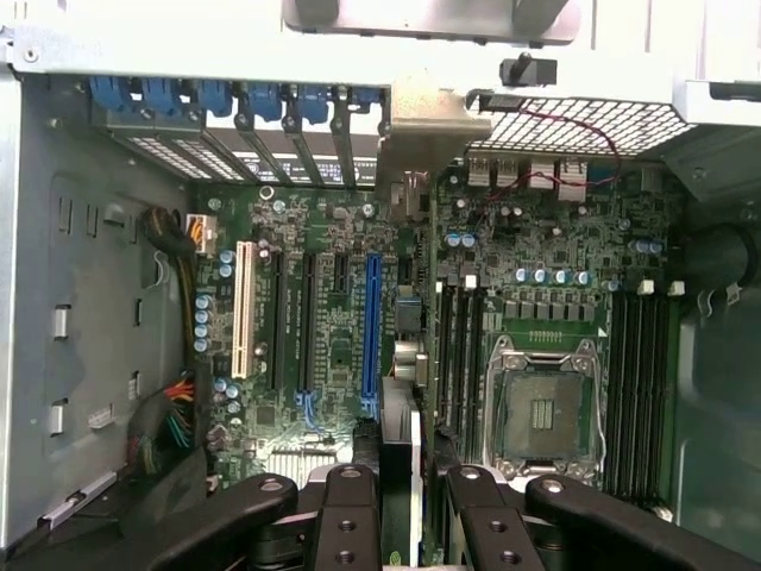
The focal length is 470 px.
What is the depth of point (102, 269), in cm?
21.2
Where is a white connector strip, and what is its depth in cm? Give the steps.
Position in the image: (244, 250)
Opposite edges: (241, 377), (246, 242)
Size in pixels = sqrt((246 - 241)^2 + (377 - 242)^2) = 135 px
Physical size ≈ 8.5 cm
Depth = focal length * physical size / size in pixels = 470 * 8.5 / 135 = 29.6 cm
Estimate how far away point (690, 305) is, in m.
0.30
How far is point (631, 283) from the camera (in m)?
0.31
